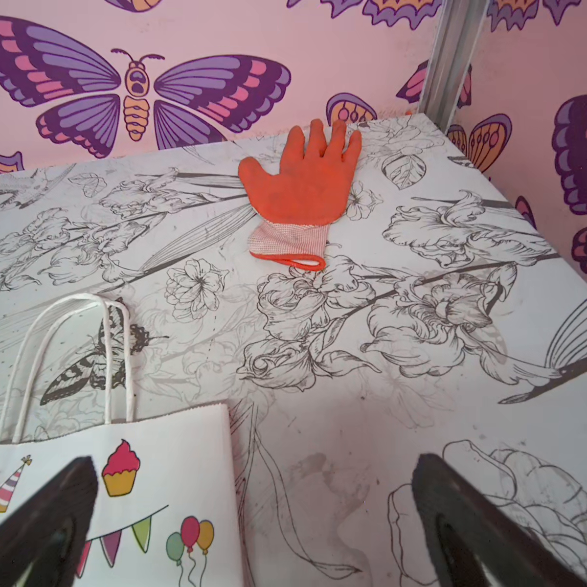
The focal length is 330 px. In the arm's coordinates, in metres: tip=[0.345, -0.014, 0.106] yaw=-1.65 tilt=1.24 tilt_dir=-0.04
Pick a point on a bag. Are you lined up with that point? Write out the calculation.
Bag: at (165, 502)
Where the gripper would land if it went straight down: (275, 543)
Offset right in the picture ≈ -0.058 m
Offset up in the picture ≈ 0.016 m
Picture right, in the arm's axes = (cos(yaw), sin(yaw)) = (cos(-1.65), sin(-1.65)) = (-0.079, -0.997)
Picture up, in the arm's axes = (-sin(yaw), cos(yaw)) = (0.997, -0.079)
Move = offset right × picture right + offset up × picture up = -0.058 × (-0.079, -0.997) + 0.016 × (0.997, -0.079) = (0.021, 0.057) m
New position = tip + move = (0.345, -0.014) + (0.021, 0.057) = (0.366, 0.043) m
Length of the move = √(0.021² + 0.057²) = 0.061 m
Lined up (within 0.02 m)? 0.061 ≥ 0.02, so no
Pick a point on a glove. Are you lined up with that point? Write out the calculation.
Glove: at (298, 198)
Where the gripper would land if it went straight down: (275, 543)
Offset right in the picture ≈ 0.033 m
Offset up in the picture ≈ 0.257 m
Picture right, in the arm's axes = (cos(yaw), sin(yaw)) = (cos(-1.65), sin(-1.65)) = (-0.079, -0.997)
Picture up, in the arm's axes = (-sin(yaw), cos(yaw)) = (0.997, -0.079)
Move = offset right × picture right + offset up × picture up = 0.033 × (-0.079, -0.997) + 0.257 × (0.997, -0.079) = (0.254, -0.053) m
New position = tip + move = (0.345, -0.014) + (0.254, -0.053) = (0.599, -0.067) m
Length of the move = √(0.254² + (-0.053)²) = 0.259 m
Lined up (within 0.02 m)? 0.259 ≥ 0.02, so no
